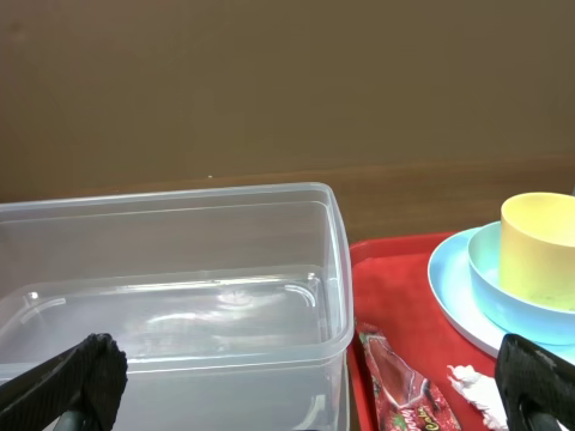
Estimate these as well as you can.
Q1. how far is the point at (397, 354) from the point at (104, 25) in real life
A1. 53.5 cm

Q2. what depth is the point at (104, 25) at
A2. 52.5 cm

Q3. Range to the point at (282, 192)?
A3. 33.4 cm

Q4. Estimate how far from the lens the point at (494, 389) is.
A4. 25.7 cm

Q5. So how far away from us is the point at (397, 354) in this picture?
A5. 29.1 cm

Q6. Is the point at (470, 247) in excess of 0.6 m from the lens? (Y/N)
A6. N

